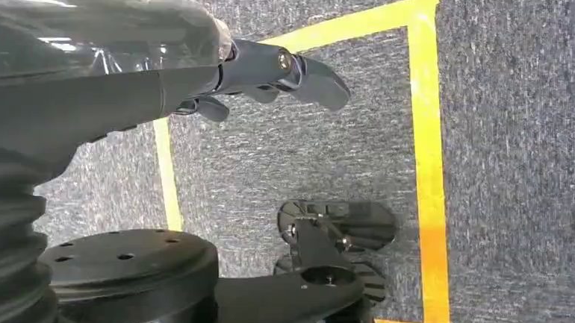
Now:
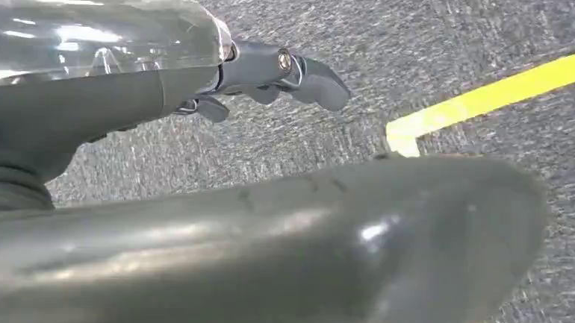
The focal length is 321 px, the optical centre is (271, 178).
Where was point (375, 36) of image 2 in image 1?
out of view
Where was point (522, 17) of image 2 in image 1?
out of view
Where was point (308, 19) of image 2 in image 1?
out of view
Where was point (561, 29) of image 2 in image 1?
out of view
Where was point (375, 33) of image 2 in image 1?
out of view
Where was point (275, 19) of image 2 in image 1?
out of view
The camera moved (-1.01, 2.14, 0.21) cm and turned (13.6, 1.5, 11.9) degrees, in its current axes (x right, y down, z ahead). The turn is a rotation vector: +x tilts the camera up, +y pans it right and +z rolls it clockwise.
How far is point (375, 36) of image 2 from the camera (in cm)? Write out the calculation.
Match in image 1: out of view, so can't triangulate
Depth ≈ 49.0 cm
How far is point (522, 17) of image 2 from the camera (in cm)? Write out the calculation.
Match in image 1: out of view, so can't triangulate
Depth ≈ 42.2 cm
